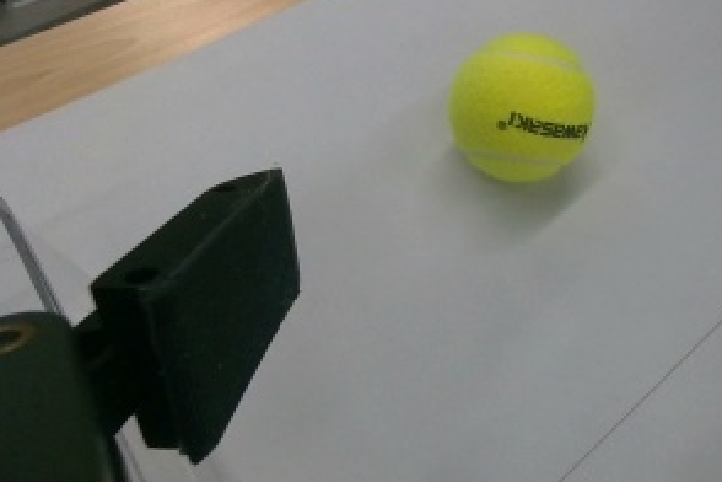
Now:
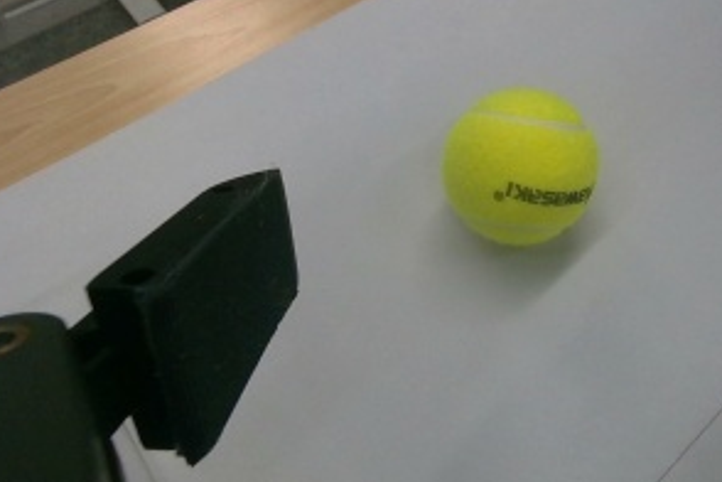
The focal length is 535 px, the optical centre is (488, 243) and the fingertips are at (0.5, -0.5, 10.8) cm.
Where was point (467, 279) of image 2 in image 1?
[469, 214]
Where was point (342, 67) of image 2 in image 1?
[355, 26]
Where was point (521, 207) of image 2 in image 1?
[522, 137]
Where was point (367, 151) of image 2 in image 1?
[375, 101]
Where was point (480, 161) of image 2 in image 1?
[485, 92]
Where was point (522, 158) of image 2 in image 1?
[525, 89]
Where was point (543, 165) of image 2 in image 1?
[545, 98]
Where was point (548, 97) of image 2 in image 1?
[550, 38]
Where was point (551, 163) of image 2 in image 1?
[552, 96]
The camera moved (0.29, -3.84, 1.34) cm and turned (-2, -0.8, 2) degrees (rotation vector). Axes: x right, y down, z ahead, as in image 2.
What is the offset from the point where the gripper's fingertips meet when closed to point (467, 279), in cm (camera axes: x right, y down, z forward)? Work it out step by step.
Same point in image 1: (469, 214)
Lens distortion: small
Without the rotation = (469, 214) rotated by (2, 0.8, -2) degrees = (475, 196)
Shift in y = 196 - 279 = -83 px
Pixels from centre = 196 - 243 = -47 px
Depth = (focal length · move down - pixels from centre · move ahead) / shift = (535 · (-3.84) - (-47) · 1.34) / (-83) = (-2054.4 - (-62.98)) / (-83) = -1991.42 / (-83) = 24.0 cm
Right of the camera = (x - centre x) · depth / focal length = (467 - 488) · 24.0 / 535 = -0.9 cm
Down from the camera = (y - centre y) · depth / focal length = (279 - 243) · 24.0 / 535 = 1.6 cm
From the fingertips = (right, down, depth) - fingertips = (-0.9, 1.6, 24.0) - (0.5, -0.5, 10.8) = (-1.4, 2.1, 13.2) cm
Between the fingers? no
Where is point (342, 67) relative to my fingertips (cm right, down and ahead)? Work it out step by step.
Same point in image 1: (355, 26)
Lens distortion: small
Without the rotation = (355, 26) rotated by (2, 0.8, -2) degrees = (353, 9)
Shift in y = 9 - 67 = -58 px
Pixels from centre = 9 - 243 = -234 px
Depth = (focal length · move down - pixels from centre · move ahead) / shift = (535 · (-3.84) - (-234) · 1.34) / (-58) = (-2054.4 - (-313.56)) / (-58) = -1740.84 / (-58) = 30.0 cm
Right of the camera = (x - centre x) · depth / focal length = (342 - 488) · 30.0 / 535 = -8.2 cm
Down from the camera = (y - centre y) · depth / focal length = (67 - 243) · 30.0 / 535 = -9.9 cm
From the fingertips = (right, down, depth) - fingertips = (-8.2, -9.9, 30.0) - (0.5, -0.5, 10.8) = (-8.7, -9.4, 19.2) cm
Between the fingers? no
